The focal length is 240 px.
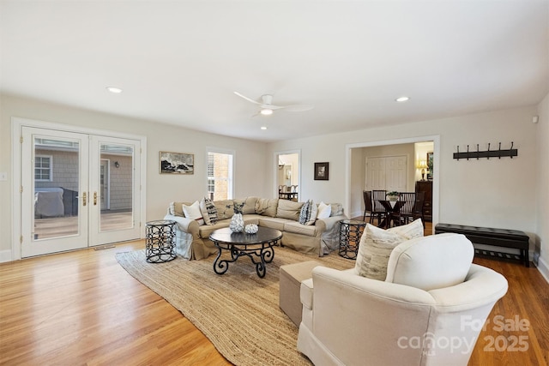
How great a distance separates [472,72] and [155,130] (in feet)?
17.0

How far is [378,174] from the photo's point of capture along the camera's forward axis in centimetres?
819

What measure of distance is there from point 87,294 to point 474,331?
3295 millimetres

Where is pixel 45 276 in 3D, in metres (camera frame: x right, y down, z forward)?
(-2.86, 1.17, 3.04)

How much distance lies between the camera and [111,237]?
14.9 ft

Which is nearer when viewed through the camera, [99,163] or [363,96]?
[363,96]

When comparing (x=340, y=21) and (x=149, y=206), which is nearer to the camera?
(x=340, y=21)

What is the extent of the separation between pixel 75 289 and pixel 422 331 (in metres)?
3.32

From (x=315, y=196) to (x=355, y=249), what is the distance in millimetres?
2531

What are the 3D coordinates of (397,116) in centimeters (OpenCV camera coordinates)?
(218, -119, 432)

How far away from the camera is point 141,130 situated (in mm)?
4859

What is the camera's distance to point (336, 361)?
1.38 metres

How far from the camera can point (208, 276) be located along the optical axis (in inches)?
120

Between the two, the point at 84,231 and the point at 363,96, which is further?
the point at 84,231

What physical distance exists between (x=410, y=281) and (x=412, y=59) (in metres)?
2.11

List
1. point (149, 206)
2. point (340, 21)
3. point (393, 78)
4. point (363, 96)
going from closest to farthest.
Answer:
point (340, 21) → point (393, 78) → point (363, 96) → point (149, 206)

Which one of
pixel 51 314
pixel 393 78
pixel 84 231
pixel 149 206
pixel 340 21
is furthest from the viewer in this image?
pixel 149 206

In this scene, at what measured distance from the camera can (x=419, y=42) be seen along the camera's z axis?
80.0 inches

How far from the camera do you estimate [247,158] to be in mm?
7023

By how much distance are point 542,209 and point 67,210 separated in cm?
720

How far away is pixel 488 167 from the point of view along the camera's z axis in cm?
411

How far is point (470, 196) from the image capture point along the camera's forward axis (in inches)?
168

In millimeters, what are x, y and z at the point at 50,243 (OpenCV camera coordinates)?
(-3611, 967, 3926)
